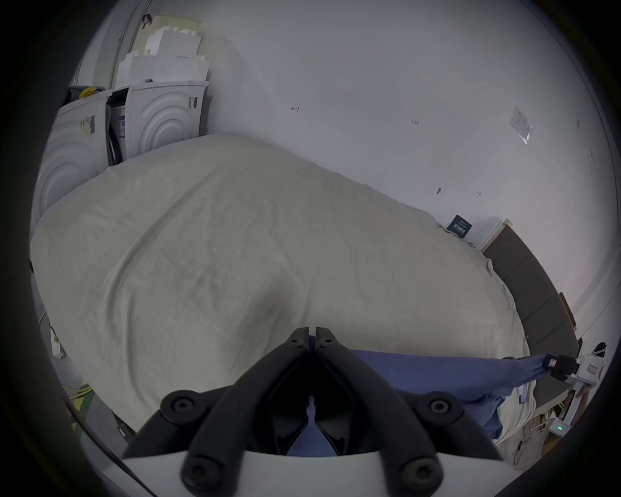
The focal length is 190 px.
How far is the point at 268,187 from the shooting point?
1.840 ft

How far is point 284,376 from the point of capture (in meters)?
0.07

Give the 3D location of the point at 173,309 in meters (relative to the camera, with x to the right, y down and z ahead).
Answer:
(-0.211, 0.093, 0.224)

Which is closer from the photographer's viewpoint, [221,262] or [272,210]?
[221,262]

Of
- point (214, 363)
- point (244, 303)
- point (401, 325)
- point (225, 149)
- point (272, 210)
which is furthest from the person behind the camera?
point (225, 149)

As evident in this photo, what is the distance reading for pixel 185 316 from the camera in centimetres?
22.6

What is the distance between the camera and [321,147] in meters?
0.95

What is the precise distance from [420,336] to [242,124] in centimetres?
134.0

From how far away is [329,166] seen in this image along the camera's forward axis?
1015 millimetres

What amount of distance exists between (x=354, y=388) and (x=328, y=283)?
0.31 meters

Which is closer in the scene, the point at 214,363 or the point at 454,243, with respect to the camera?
the point at 214,363

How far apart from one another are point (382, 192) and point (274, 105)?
2.719 ft

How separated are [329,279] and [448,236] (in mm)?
905

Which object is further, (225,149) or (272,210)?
(225,149)

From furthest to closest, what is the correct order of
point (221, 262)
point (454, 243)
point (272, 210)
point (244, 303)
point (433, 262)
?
1. point (454, 243)
2. point (433, 262)
3. point (272, 210)
4. point (221, 262)
5. point (244, 303)

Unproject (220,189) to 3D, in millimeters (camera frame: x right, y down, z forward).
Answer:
(-256, -167, 471)

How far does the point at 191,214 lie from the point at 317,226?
319 mm

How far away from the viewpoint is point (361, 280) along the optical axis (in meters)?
0.40

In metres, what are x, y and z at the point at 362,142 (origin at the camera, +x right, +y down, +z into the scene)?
(0.283, -0.581, 0.889)

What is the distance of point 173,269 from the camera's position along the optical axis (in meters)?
0.27

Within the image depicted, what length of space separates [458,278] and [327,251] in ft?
1.83

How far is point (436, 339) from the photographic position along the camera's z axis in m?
0.34

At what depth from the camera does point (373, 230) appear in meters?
0.58
